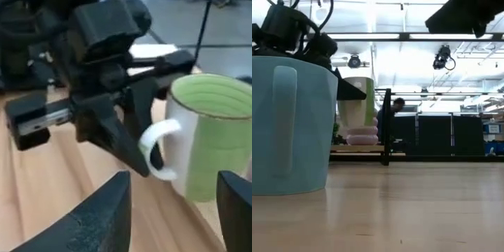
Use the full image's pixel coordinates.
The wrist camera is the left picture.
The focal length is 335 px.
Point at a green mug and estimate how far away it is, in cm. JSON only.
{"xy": [216, 139], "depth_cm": 26.6}
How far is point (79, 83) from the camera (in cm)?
29.0
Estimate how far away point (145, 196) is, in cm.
43.9
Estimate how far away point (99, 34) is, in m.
0.26
